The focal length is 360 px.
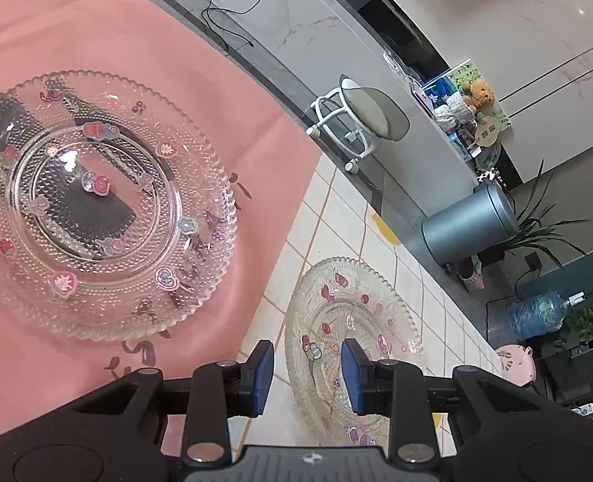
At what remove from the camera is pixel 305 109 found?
122.8 cm

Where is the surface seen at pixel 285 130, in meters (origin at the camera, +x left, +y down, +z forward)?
(0.010, -0.096, 0.302)

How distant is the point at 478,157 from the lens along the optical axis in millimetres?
1487

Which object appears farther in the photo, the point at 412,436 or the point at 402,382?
the point at 402,382

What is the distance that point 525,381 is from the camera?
4.118 ft

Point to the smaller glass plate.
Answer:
(351, 320)

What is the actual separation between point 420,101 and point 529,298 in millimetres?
1607

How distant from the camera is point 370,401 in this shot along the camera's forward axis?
94 mm

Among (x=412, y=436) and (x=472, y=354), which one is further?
(x=472, y=354)

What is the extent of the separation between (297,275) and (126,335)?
0.121 meters

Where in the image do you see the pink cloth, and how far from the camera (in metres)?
(85, 33), 0.186 metres

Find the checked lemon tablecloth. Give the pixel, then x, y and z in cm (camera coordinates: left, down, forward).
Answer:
(338, 210), at (-3.6, -2.6, 30.4)

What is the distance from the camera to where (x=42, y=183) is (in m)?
0.136

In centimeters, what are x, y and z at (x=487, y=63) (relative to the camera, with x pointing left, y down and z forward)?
(-82.0, -79.6, 127.2)

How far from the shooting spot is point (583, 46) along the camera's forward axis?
1036 mm

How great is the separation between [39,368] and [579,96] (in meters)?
1.945

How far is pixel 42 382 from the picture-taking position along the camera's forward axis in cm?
10.4

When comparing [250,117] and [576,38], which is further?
[576,38]

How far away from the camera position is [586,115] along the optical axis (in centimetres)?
124.1

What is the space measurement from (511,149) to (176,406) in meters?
1.854
